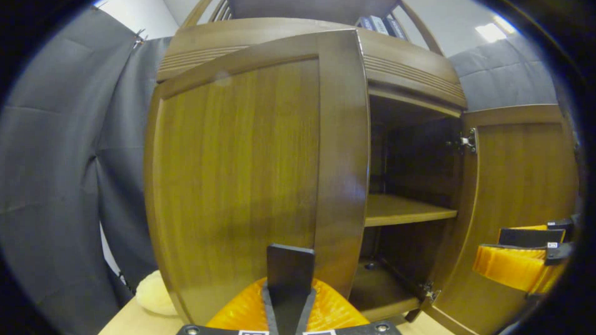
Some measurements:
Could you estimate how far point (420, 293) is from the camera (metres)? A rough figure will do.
0.35
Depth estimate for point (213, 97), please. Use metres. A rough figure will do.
0.20
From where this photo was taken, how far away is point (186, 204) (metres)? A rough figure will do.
0.21
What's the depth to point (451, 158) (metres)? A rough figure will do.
0.37
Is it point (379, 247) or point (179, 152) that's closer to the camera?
point (179, 152)
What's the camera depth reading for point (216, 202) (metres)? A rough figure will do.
0.20
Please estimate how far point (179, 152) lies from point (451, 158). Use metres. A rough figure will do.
0.53
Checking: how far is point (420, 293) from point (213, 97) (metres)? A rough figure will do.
0.65
